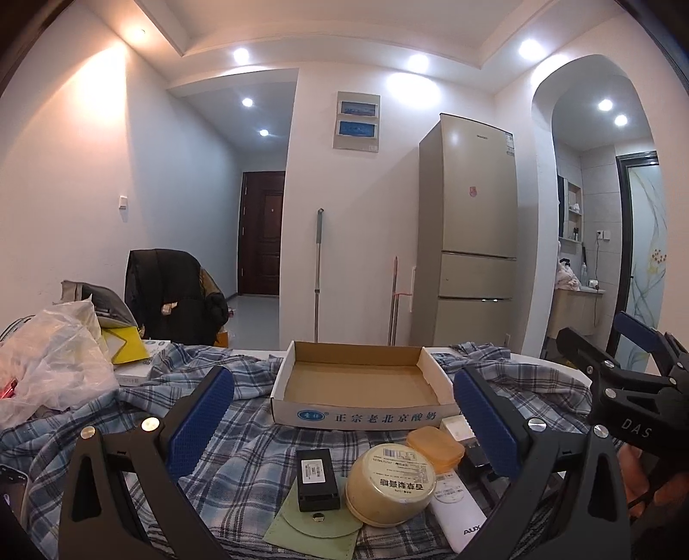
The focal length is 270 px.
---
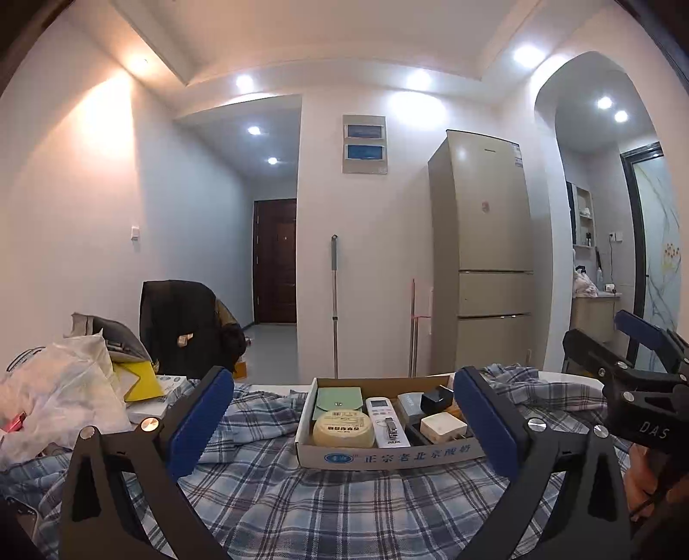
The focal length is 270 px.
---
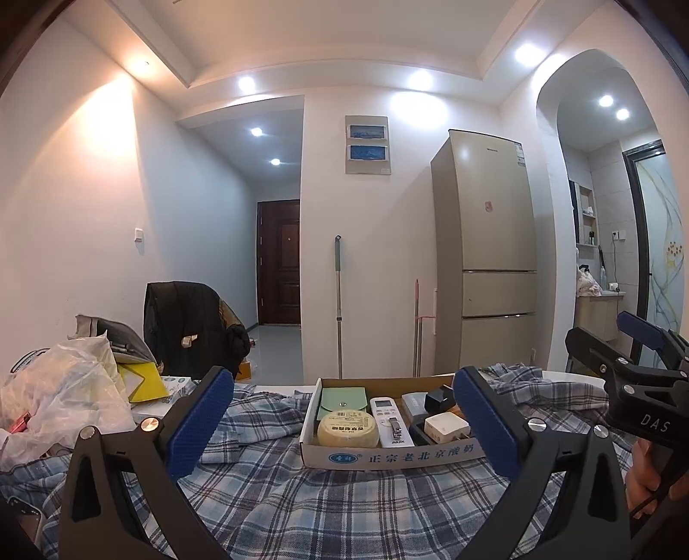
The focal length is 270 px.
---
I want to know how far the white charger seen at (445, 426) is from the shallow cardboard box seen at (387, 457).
0.1 m
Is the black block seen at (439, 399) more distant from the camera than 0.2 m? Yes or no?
Yes
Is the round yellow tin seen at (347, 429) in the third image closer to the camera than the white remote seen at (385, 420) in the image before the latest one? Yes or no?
Yes
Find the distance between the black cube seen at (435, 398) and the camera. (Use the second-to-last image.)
0.3 m
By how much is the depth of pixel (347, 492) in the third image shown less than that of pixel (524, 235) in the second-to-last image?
1.0 m
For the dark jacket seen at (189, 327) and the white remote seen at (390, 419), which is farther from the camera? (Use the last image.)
The dark jacket
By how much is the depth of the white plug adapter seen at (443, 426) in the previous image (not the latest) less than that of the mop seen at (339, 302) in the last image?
1.5 m
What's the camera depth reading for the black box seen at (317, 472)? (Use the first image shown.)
0.2 m
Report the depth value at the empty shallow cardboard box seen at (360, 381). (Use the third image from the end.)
0.4 m
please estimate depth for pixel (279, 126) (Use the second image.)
2.3 m
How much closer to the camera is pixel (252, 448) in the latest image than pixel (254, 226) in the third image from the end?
4.0 m
